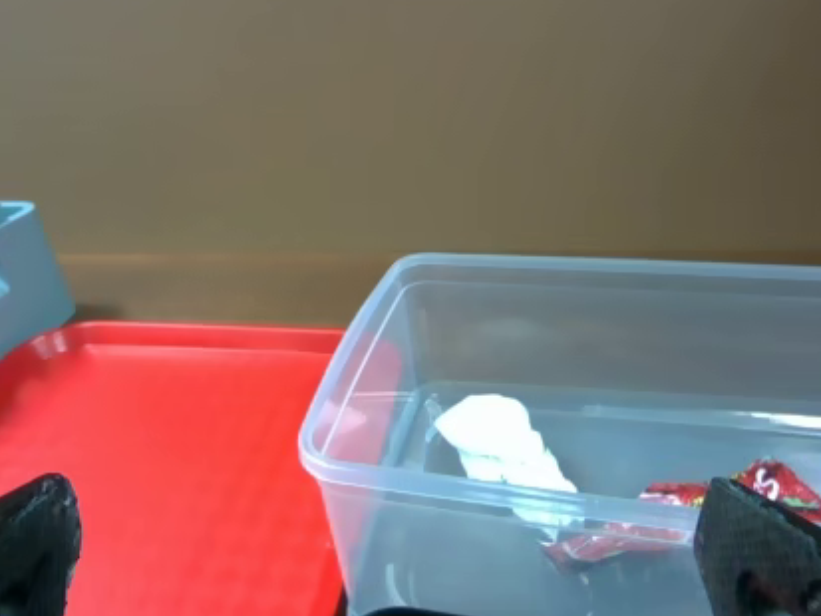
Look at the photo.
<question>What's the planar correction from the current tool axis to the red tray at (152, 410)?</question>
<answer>Left by 15.9 cm, down by 19.2 cm</answer>
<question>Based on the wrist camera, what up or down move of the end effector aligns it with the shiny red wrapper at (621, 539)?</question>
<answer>Down by 9.5 cm</answer>
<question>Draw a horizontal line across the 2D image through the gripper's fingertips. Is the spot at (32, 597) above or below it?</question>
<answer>Below</answer>
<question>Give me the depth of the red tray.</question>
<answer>42.9 cm</answer>
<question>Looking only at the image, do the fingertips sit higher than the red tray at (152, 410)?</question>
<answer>No</answer>
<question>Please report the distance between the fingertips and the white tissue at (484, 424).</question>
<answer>25.2 cm</answer>
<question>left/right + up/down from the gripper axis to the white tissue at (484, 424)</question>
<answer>Right by 4.9 cm, down by 14.2 cm</answer>
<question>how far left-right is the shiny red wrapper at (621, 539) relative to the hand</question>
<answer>Right by 7.6 cm</answer>
